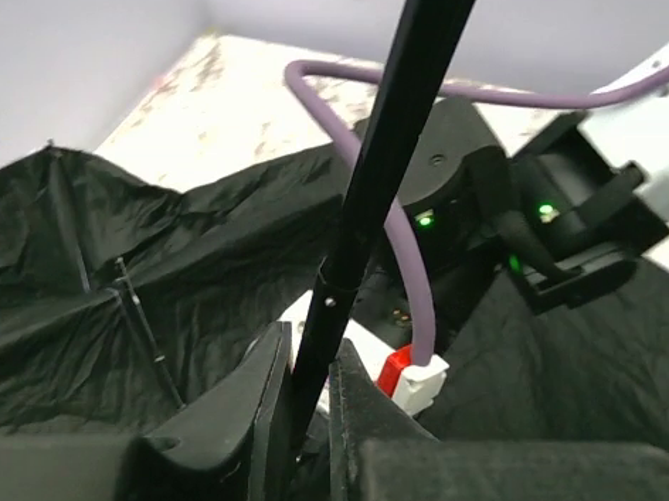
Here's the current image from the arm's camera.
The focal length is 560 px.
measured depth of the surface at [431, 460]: 37 mm.
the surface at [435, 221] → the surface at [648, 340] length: 386 mm.
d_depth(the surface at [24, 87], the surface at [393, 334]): 358 mm.
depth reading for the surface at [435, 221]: 241 mm.
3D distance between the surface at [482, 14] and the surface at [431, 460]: 799 mm.
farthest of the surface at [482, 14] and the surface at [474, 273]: The surface at [482, 14].
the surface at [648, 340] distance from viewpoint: 516 mm.
